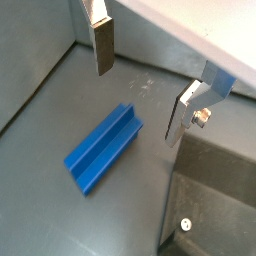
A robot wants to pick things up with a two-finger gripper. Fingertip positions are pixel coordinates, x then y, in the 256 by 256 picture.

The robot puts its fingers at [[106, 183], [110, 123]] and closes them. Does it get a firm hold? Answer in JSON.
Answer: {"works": false, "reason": "finger_hits_object"}

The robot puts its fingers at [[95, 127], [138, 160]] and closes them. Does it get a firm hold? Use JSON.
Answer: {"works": true}

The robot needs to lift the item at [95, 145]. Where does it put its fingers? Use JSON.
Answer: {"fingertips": [[85, 133], [132, 173]]}

